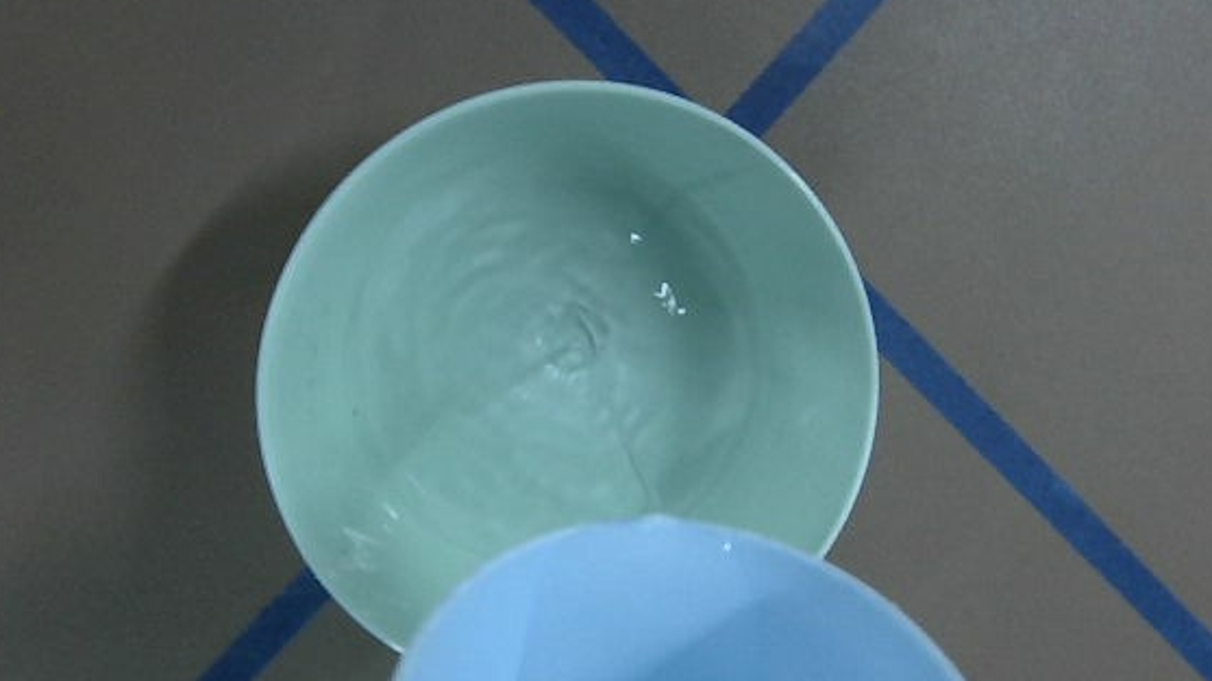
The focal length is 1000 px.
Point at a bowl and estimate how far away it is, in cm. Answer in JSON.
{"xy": [573, 307], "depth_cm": 22.9}
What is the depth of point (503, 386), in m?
0.231
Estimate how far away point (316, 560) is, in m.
0.192
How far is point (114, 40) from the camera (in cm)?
21.3
